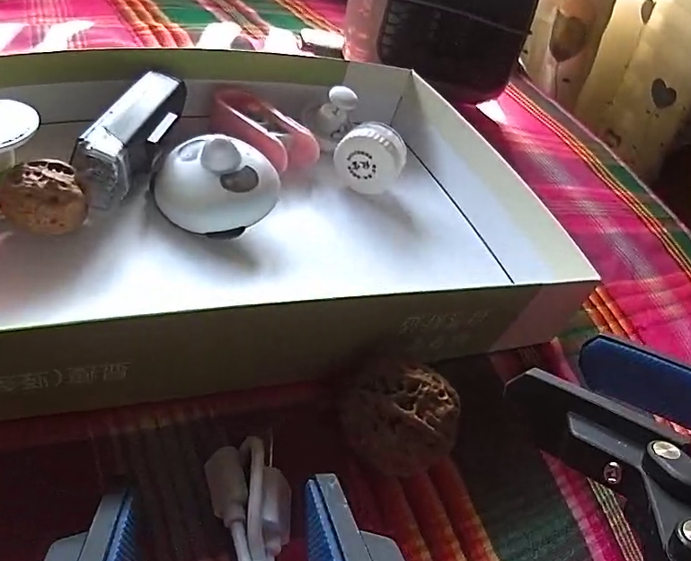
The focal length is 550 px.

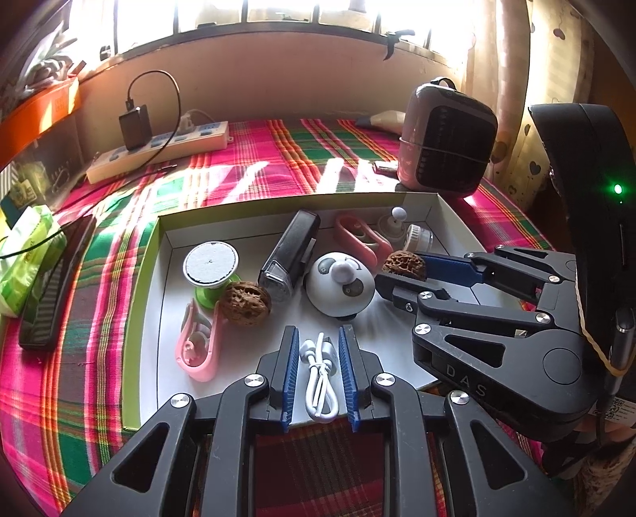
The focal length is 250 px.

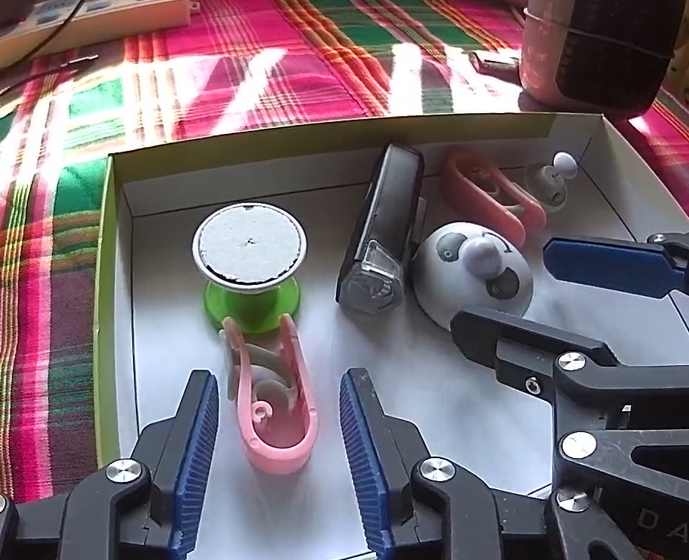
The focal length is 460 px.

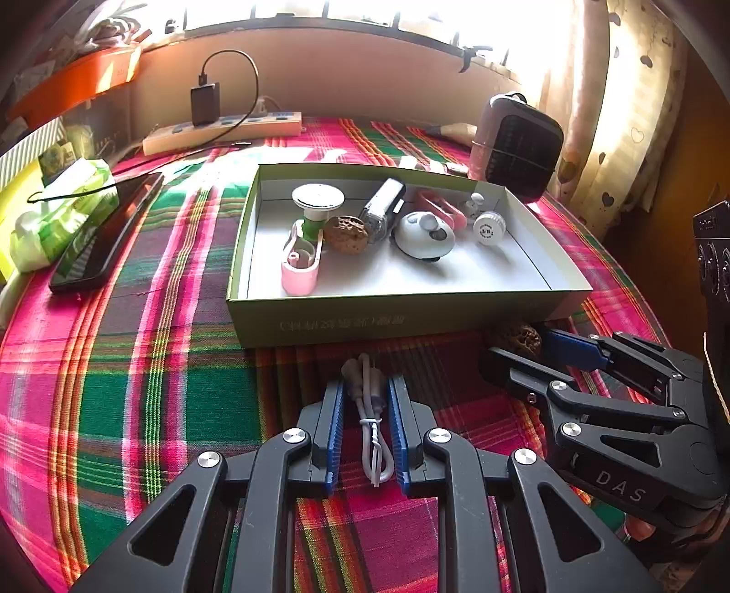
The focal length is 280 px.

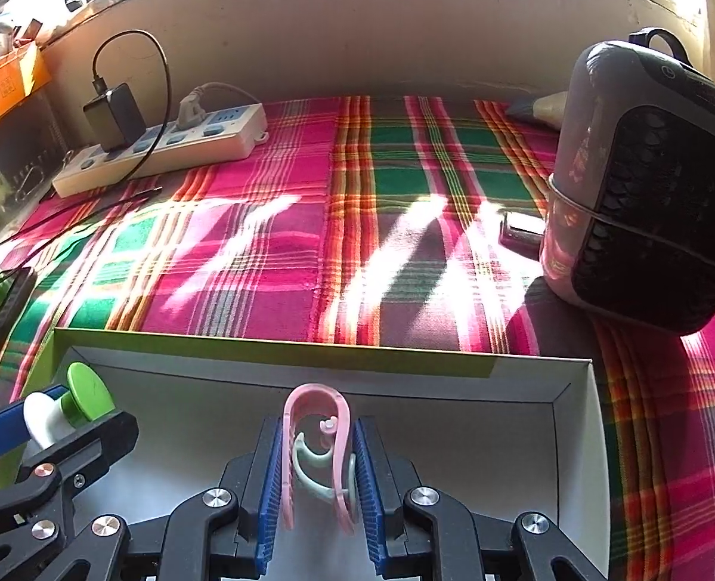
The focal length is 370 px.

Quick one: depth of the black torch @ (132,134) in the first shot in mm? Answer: Judging by eye, the black torch @ (132,134) in the first shot is 170 mm from the camera.
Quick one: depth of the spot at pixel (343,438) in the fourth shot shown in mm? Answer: The picture puts the spot at pixel (343,438) in the fourth shot shown at a depth of 113 mm.
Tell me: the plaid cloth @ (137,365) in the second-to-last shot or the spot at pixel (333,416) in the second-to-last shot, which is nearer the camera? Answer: In the comparison between the plaid cloth @ (137,365) in the second-to-last shot and the spot at pixel (333,416) in the second-to-last shot, the closer to the camera is the spot at pixel (333,416) in the second-to-last shot.
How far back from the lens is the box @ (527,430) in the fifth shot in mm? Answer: Measured from the camera, the box @ (527,430) in the fifth shot is 128 mm away.
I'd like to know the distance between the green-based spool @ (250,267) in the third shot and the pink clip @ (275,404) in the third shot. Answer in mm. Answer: Taking depth into account, the green-based spool @ (250,267) in the third shot and the pink clip @ (275,404) in the third shot are 39 mm apart.
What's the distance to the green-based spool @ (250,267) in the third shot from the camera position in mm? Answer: The distance from the camera to the green-based spool @ (250,267) in the third shot is 127 mm.
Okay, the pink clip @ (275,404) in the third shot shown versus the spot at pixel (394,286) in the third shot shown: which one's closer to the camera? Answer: Of the pink clip @ (275,404) in the third shot shown and the spot at pixel (394,286) in the third shot shown, nearest the camera position is the pink clip @ (275,404) in the third shot shown.
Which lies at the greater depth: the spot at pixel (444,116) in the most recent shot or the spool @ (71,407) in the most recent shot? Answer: Of the two, the spot at pixel (444,116) in the most recent shot and the spool @ (71,407) in the most recent shot, the farther is the spot at pixel (444,116) in the most recent shot.
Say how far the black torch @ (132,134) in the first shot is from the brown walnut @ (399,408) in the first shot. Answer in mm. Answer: From the black torch @ (132,134) in the first shot to the brown walnut @ (399,408) in the first shot it is 122 mm.
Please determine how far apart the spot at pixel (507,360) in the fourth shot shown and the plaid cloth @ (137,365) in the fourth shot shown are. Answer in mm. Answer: The spot at pixel (507,360) in the fourth shot shown and the plaid cloth @ (137,365) in the fourth shot shown sit about 189 mm from each other.
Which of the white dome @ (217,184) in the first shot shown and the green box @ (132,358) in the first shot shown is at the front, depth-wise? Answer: Of the white dome @ (217,184) in the first shot shown and the green box @ (132,358) in the first shot shown, the camera is closer to the green box.
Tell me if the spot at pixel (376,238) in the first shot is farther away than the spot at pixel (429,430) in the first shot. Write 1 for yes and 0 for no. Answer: 1
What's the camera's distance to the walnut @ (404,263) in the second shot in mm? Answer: The z-distance from the camera to the walnut @ (404,263) in the second shot is 153 mm.
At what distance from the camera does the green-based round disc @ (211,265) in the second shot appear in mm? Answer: From the lens, the green-based round disc @ (211,265) in the second shot is about 129 mm away.
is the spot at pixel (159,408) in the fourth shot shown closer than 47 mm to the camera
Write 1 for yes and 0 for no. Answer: 0
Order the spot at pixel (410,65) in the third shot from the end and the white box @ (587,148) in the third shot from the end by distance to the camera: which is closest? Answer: The nearer to the camera, of the spot at pixel (410,65) in the third shot from the end and the white box @ (587,148) in the third shot from the end, is the white box @ (587,148) in the third shot from the end.
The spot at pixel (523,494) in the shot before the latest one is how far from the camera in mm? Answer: The camera depth at the spot at pixel (523,494) in the shot before the latest one is 50 mm.
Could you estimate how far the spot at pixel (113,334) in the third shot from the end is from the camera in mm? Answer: The spot at pixel (113,334) in the third shot from the end sits 118 mm from the camera.
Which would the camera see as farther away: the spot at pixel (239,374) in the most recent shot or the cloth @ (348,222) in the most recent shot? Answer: Comparing how far the spot at pixel (239,374) in the most recent shot and the cloth @ (348,222) in the most recent shot are from the camera, the farther is the cloth @ (348,222) in the most recent shot.
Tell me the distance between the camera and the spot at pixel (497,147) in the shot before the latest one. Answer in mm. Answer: The estimated depth of the spot at pixel (497,147) in the shot before the latest one from the camera is 255 mm.
